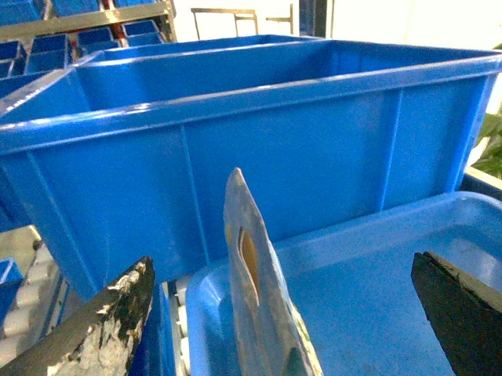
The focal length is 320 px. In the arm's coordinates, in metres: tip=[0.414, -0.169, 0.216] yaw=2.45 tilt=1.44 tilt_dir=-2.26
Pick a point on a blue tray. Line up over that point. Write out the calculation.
Blue tray: pixel (347, 270)
Going straight down, the gripper lands at: (287, 283)
Error right in the image ≈ 0.069 m
Error up in the image ≈ 0.134 m
Image right, in the arm's axes = (cos(yaw), sin(yaw)) = (cos(2.45), sin(2.45)) = (-0.770, 0.638)
Image up, in the arm's axes = (-sin(yaw), cos(yaw)) = (-0.638, -0.770)
Move = error right * image right + error up * image up = 0.069 * (-0.770, 0.638) + 0.134 * (-0.638, -0.770) = (-0.139, -0.059) m
Goal = tip + move = (0.414, -0.169) + (-0.139, -0.059) = (0.275, -0.228) m
Distance to move = sqrt((-0.139)^2 + (-0.059)^2) = 0.151 m
Already lined up (within 0.02 m)? 0.151 >= 0.02, so no
